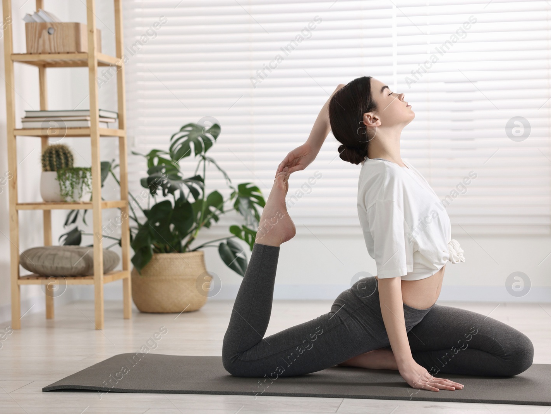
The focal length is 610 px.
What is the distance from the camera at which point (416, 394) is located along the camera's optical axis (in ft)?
4.88

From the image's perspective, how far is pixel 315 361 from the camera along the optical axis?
163 centimetres

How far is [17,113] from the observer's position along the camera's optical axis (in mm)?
3026

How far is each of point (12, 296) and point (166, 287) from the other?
68cm

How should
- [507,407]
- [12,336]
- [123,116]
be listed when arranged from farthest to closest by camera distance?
[123,116]
[12,336]
[507,407]

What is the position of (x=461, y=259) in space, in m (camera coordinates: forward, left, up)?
(1.64, -0.50, -0.14)

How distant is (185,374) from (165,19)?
7.57 ft

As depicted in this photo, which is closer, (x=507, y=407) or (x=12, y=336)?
(x=507, y=407)

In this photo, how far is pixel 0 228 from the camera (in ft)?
9.47

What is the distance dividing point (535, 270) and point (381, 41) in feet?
4.68

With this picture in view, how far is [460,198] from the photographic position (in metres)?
3.15

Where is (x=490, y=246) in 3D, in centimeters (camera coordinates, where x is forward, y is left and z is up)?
(313, -110, -20)

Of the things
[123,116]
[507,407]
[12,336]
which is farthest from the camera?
[123,116]

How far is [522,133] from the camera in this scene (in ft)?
10.1

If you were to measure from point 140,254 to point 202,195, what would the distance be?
430 millimetres

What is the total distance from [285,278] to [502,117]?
1409 millimetres

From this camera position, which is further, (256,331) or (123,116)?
(123,116)

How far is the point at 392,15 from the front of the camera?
3236 mm

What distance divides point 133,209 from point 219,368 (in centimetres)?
172

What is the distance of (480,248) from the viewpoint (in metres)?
3.14

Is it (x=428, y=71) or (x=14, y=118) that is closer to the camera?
(x=14, y=118)

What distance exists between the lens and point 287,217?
167 cm

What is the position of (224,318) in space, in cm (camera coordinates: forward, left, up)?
(284, 23, -51)
